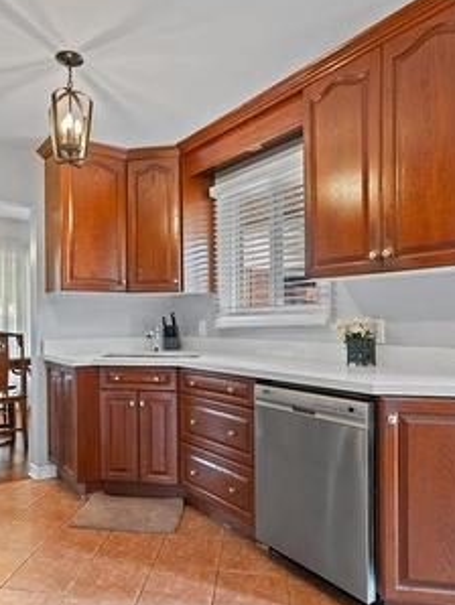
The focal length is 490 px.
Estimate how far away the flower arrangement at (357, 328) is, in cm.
248.2
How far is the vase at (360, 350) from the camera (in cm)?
246.3
